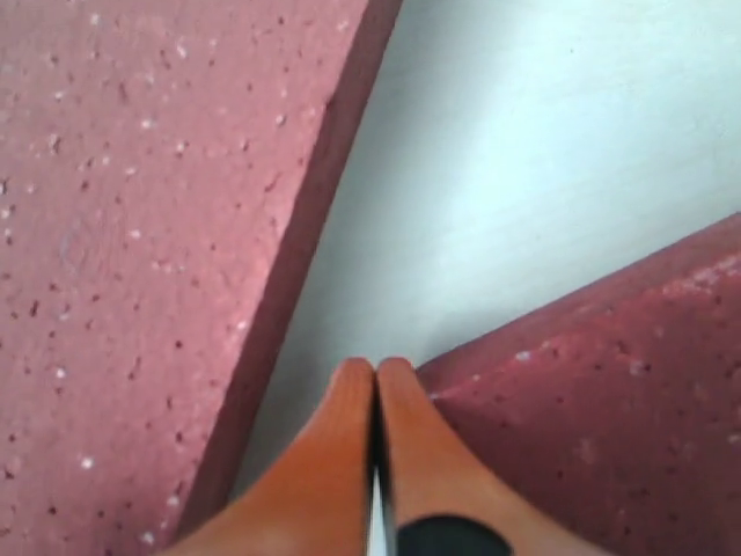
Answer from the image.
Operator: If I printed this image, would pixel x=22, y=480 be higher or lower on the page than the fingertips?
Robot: Pixel x=22, y=480 is lower in the image.
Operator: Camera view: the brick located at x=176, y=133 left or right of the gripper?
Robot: Left, as far as I can tell.
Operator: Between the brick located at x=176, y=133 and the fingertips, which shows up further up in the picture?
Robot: The brick located at x=176, y=133 is further up in the picture.
